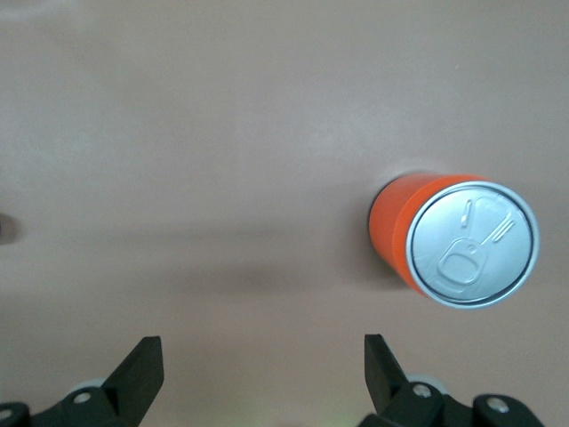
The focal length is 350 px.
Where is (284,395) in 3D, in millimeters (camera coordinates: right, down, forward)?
(-5, 372, 705)

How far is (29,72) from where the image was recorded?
2.101 ft

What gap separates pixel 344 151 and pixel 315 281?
253 mm

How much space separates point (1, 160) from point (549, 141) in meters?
1.03

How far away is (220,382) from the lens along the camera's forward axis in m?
0.71

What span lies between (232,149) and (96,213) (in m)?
0.30

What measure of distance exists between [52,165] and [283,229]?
465mm

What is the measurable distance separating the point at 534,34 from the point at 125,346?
96.7 cm

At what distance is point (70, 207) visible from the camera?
0.67 metres

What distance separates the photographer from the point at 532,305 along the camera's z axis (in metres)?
0.65

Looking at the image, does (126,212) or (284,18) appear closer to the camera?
(284,18)

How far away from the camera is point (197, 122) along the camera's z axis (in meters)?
0.64

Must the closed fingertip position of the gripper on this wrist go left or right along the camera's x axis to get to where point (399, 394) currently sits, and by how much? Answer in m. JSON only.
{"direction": "right", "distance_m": 0.047}

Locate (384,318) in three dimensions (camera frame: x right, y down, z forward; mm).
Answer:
(192, 202, 671)

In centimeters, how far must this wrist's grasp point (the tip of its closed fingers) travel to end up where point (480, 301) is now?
39.3

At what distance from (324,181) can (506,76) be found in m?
0.37

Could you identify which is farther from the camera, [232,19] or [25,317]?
[25,317]

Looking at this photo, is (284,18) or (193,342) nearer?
(284,18)

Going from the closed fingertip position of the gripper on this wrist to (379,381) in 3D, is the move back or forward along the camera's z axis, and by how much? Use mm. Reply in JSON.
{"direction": "back", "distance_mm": 39}

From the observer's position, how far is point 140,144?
0.65 m

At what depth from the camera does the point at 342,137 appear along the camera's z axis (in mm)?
628

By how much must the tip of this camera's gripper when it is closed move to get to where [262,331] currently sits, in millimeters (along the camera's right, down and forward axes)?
(-37, 173, 524)

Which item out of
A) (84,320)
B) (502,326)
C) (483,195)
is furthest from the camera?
(84,320)

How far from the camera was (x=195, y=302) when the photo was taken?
0.69 meters

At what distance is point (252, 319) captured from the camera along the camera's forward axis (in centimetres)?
68.6

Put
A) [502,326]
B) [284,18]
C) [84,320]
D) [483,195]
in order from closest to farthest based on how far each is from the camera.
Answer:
1. [483,195]
2. [284,18]
3. [502,326]
4. [84,320]

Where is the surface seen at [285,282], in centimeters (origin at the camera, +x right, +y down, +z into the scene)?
(-0.2, 13.2, 67.2)
